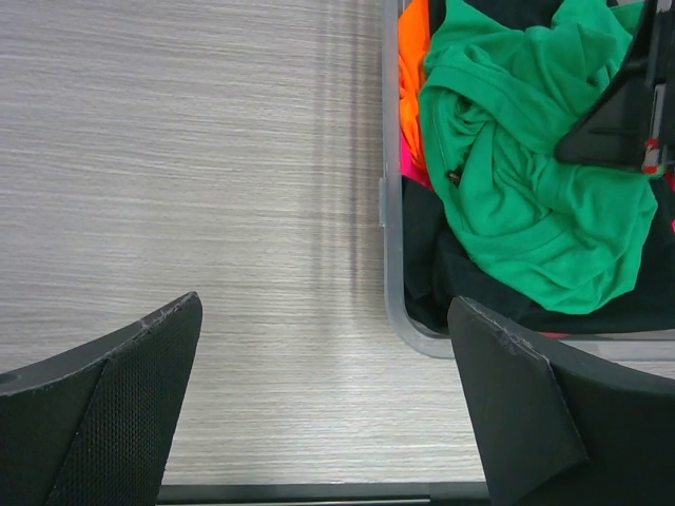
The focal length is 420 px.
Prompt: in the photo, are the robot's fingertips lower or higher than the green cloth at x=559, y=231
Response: The robot's fingertips are lower in the photo.

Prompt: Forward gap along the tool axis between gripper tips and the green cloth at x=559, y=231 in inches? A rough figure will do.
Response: Approx. 5 inches.

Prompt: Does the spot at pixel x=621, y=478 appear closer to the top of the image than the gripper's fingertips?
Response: No.

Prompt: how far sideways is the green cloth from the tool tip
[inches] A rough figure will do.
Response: About 7 inches right.

